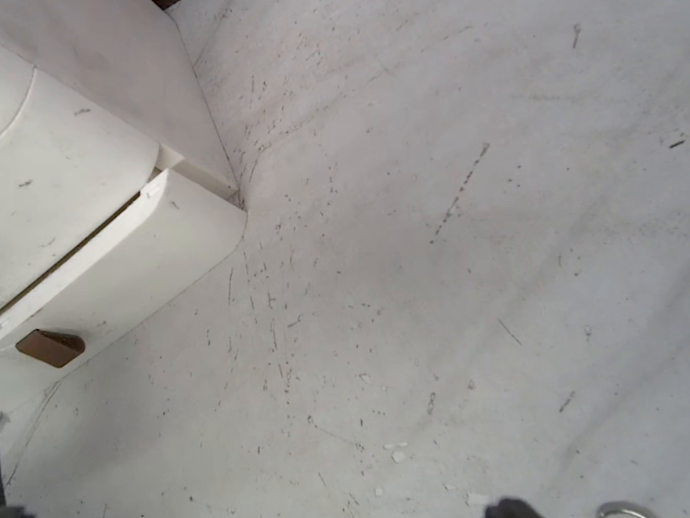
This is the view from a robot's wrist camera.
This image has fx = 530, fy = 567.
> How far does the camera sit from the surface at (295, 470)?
about 279 mm
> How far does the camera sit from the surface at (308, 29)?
about 339 mm
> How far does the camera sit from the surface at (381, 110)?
about 307 mm
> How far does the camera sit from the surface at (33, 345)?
about 292 mm
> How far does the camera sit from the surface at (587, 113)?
about 266 mm
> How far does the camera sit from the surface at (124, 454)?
about 322 mm
